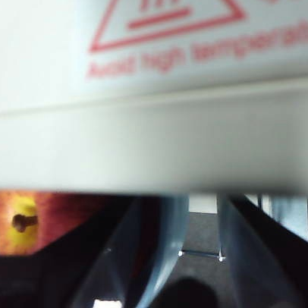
<question>How much more forward travel do the fingers need to be level with the apple at pixel (26, 221)? In inches, please. Answer in JSON.</question>
<answer>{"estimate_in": 0.4}</answer>
<question>Lateral shift needed to align the end effector with the apple at pixel (26, 221)? In inches, please. Answer in JSON. Positive means right.</question>
<answer>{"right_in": -2.7}</answer>
<question>In the wrist image, what vertical offset does the apple at pixel (26, 221) have from the end effector's pointing axis? In inches, please. Answer in JSON. Use signs: + is up.</question>
<answer>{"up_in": -0.8}</answer>
